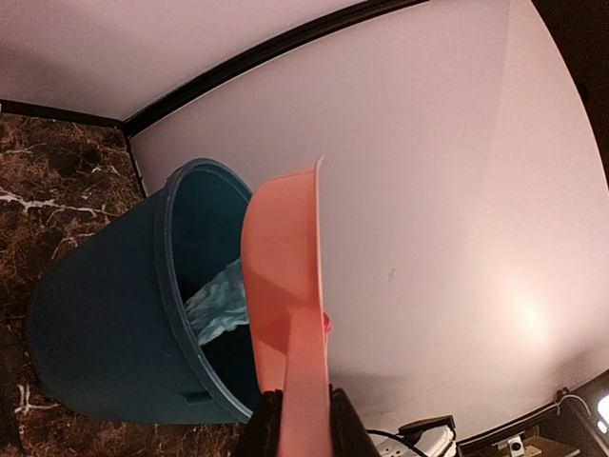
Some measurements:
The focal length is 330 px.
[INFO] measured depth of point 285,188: 0.136 metres
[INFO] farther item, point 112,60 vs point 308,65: point 308,65
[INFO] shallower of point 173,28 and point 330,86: point 173,28
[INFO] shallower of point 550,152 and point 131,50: point 131,50
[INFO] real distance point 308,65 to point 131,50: 0.333 metres
